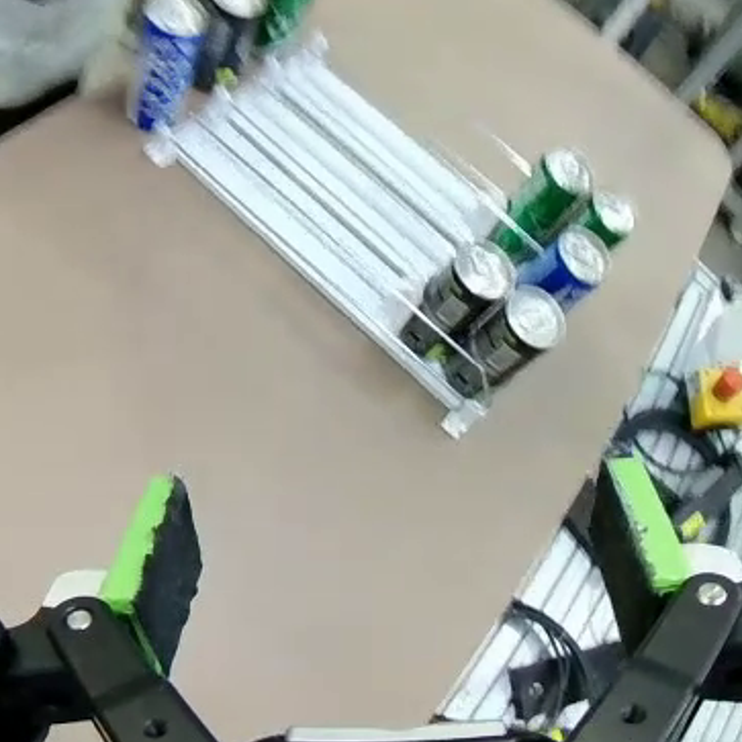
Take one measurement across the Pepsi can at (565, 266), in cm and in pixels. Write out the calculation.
Real size ≈ 4.8 cm
Edge pixels: (548, 247), (587, 292)
Size in pixels = √((587 - 548)² + (292 - 247)²) = 60 px
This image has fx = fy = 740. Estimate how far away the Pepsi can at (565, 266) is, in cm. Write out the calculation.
Depth = focal length · real size / size in pixels = 740 · 4.8 / 60 = 59.2 cm
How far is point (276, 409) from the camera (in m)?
0.587
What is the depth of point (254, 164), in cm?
69.1
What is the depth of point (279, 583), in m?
0.521
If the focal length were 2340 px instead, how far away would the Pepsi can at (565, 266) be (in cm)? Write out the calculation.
Depth = focal length · real size / size in pixels = 2340 · 4.8 / 60 = 187.2 cm
